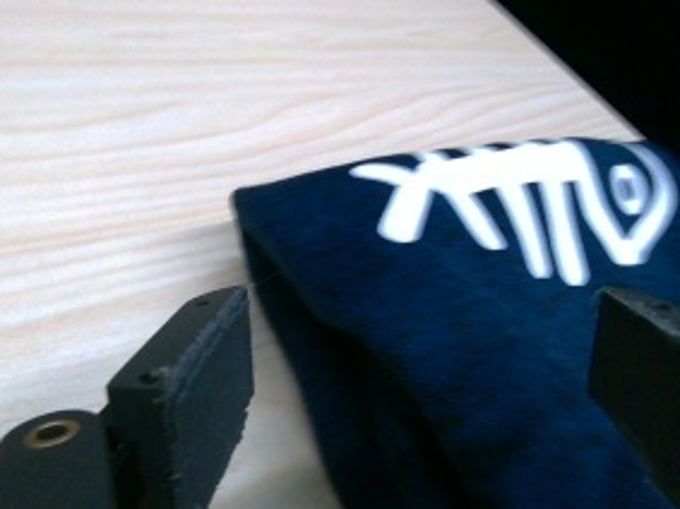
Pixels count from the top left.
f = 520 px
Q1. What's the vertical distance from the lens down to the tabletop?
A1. The camera is at 0.140 m.

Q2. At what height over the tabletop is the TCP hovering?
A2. The tips are 0.056 m up.

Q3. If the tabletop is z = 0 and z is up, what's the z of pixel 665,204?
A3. It's 0.045 m up.

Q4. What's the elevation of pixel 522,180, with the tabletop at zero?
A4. Its height is 0.054 m.

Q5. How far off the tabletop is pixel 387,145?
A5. It's 0.000 m up.

